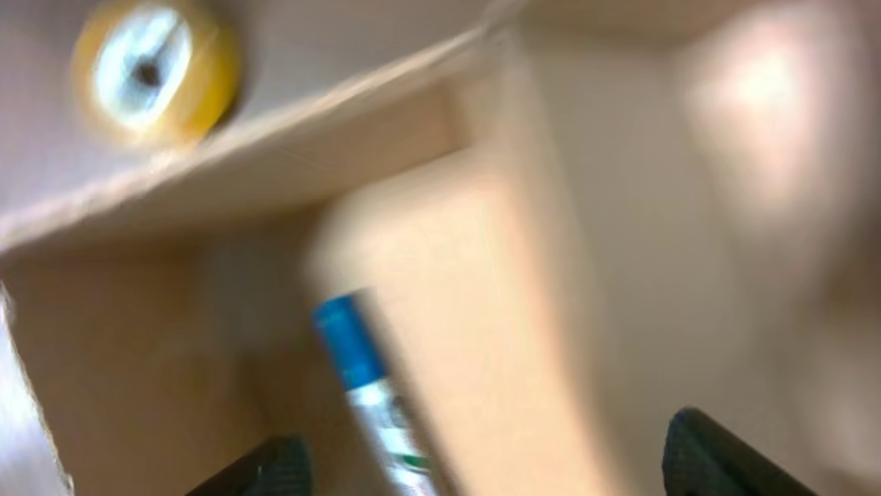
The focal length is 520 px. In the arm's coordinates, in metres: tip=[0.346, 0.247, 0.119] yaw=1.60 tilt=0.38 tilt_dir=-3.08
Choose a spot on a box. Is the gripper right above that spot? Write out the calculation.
Box: at (552, 180)
Spot straight below the gripper: (479, 346)
Offset right in the picture ≈ 0.030 m
Offset up in the picture ≈ 0.071 m
Picture right, in the arm's axes = (cos(yaw), sin(yaw)) = (cos(1.60), sin(1.60)) = (-0.029, 1.000)
Picture up, in the arm's axes = (-sin(yaw), cos(yaw)) = (-1.000, -0.029)
Move = offset right · picture right + offset up · picture up = 0.030 · (-0.029, 1.000) + 0.071 · (-1.000, -0.029) = (-0.072, 0.028) m
Target = tip + move = (0.346, 0.247) + (-0.072, 0.028) = (0.274, 0.275) m
Distance to move = √((-0.072)² + 0.028²) = 0.077 m
Lined up (within 0.02 m)? 0.077 ≥ 0.02, so no
